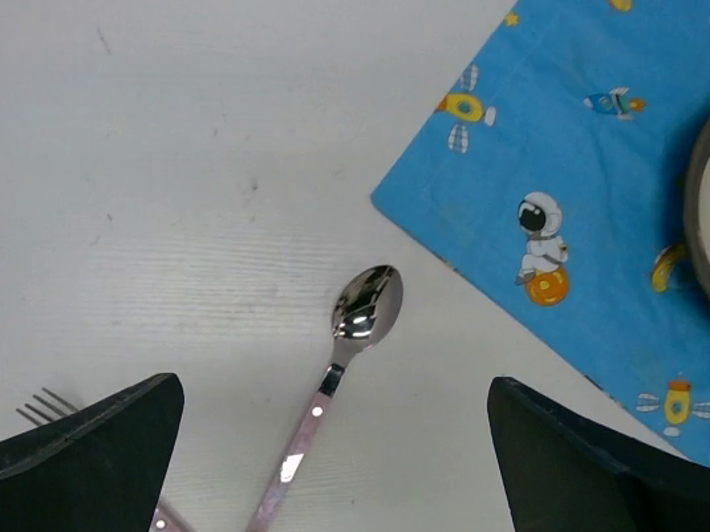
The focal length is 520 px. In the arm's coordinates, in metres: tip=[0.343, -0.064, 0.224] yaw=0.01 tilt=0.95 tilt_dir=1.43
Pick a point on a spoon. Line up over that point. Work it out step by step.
Spoon: at (366, 308)
Spot straight below the gripper: (283, 368)
Offset right in the image ~ 0.051 m
Offset up in the image ~ 0.039 m
Image right, in the arm's axes = (cos(yaw), sin(yaw)) = (cos(0.01), sin(0.01)) = (1.000, 0.010)
Image up, in the arm's axes = (-sin(yaw), cos(yaw)) = (-0.010, 1.000)
Move = offset right * image right + offset up * image up = 0.051 * (1.000, 0.010) + 0.039 * (-0.010, 1.000) = (0.051, 0.040) m
Target = tip + move = (0.343, -0.064) + (0.051, 0.040) = (0.394, -0.024) m
Distance to move = sqrt(0.051**2 + 0.040**2) = 0.065 m
Lined up before moving (within 0.02 m)? 0.065 >= 0.02, so no
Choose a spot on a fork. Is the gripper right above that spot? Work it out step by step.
Fork: at (169, 524)
Spot straight below the gripper: (283, 368)
Offset right in the image ~ -0.073 m
Offset up in the image ~ -0.101 m
Image right, in the arm's axes = (cos(yaw), sin(yaw)) = (cos(0.01), sin(0.01)) = (1.000, 0.010)
Image up, in the arm's axes = (-sin(yaw), cos(yaw)) = (-0.010, 1.000)
Move = offset right * image right + offset up * image up = -0.073 * (1.000, 0.010) + (-0.101) * (-0.010, 1.000) = (-0.072, -0.102) m
Target = tip + move = (0.343, -0.064) + (-0.072, -0.102) = (0.271, -0.166) m
Distance to move = sqrt((-0.072)**2 + (-0.102)**2) = 0.125 m
Lined up (within 0.02 m)? 0.125 >= 0.02, so no
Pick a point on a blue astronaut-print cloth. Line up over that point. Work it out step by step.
Blue astronaut-print cloth: at (540, 178)
Spot straight below the gripper: (283, 368)
Offset right in the image ~ 0.188 m
Offset up in the image ~ 0.142 m
Image right, in the arm's axes = (cos(yaw), sin(yaw)) = (cos(0.01), sin(0.01)) = (1.000, 0.010)
Image up, in the arm's axes = (-sin(yaw), cos(yaw)) = (-0.010, 1.000)
Move = offset right * image right + offset up * image up = 0.188 * (1.000, 0.010) + 0.142 * (-0.010, 1.000) = (0.187, 0.144) m
Target = tip + move = (0.343, -0.064) + (0.187, 0.144) = (0.530, 0.080) m
Distance to move = sqrt(0.187**2 + 0.144**2) = 0.236 m
Lined up before moving (within 0.02 m)? 0.236 >= 0.02, so no
